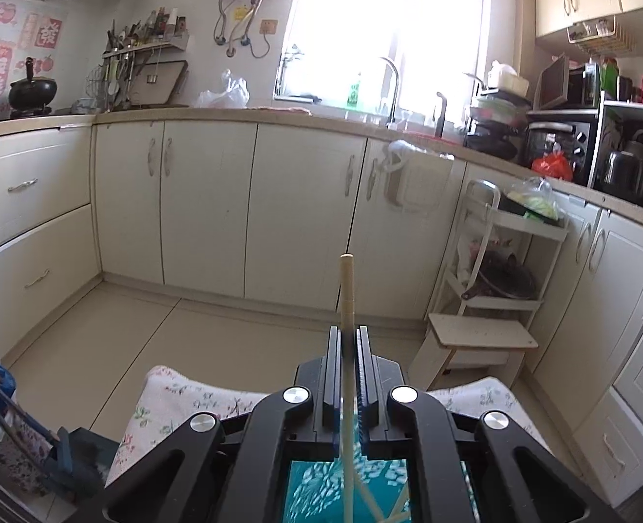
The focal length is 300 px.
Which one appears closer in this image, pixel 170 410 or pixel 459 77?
pixel 170 410

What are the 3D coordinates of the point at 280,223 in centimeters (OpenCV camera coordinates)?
(-14.7, -13.3, 105.4)

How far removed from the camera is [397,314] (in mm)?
1189

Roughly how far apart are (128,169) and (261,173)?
0.57 meters

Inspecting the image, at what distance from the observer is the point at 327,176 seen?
3.225ft

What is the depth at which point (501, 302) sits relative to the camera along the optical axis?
86.9 centimetres

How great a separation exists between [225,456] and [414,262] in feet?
3.59

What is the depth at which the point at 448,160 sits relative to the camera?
812 mm

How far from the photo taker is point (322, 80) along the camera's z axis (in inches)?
52.98

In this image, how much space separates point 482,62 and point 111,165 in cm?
191.3

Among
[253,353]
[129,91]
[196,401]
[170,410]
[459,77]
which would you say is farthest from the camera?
[459,77]

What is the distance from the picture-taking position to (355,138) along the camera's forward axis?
932 millimetres

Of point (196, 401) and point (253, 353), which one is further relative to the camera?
point (253, 353)

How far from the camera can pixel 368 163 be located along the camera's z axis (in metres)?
0.96

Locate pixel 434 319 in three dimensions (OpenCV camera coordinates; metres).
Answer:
(0.342, 0.180, 0.860)

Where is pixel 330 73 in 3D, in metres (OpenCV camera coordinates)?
(0.033, -0.965, 1.326)

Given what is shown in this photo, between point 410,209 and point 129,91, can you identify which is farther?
point 129,91

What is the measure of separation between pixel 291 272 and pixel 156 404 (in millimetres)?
863

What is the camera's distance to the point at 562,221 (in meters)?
0.79

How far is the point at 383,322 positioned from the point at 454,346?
470 mm

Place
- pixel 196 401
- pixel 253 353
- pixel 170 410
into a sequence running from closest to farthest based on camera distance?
pixel 170 410 < pixel 196 401 < pixel 253 353

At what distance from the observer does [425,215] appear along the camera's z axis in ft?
3.34

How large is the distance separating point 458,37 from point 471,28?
0.13 meters
